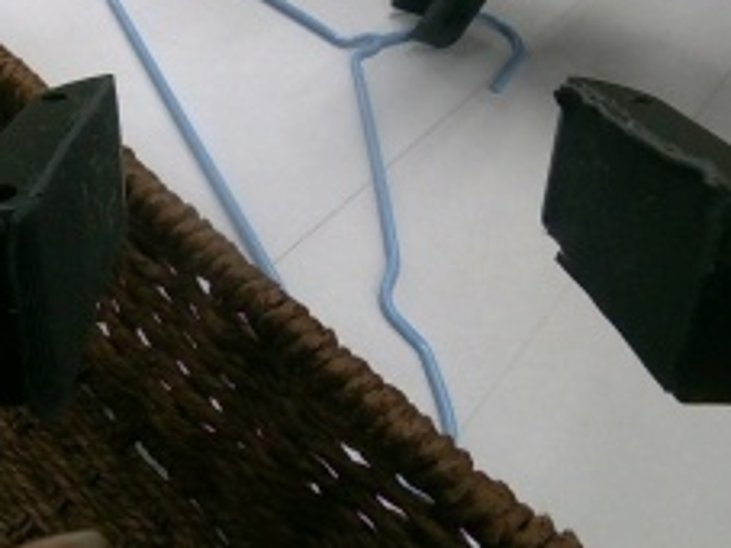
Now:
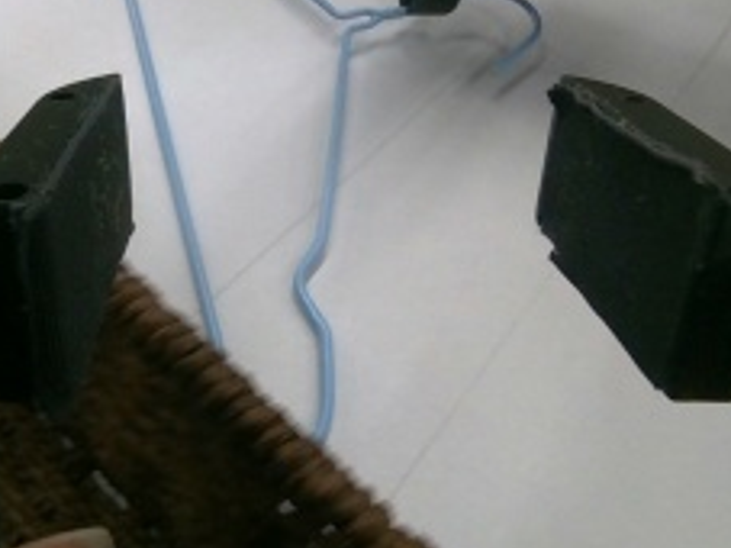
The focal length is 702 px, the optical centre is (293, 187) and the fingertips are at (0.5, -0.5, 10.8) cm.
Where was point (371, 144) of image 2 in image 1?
[384, 158]
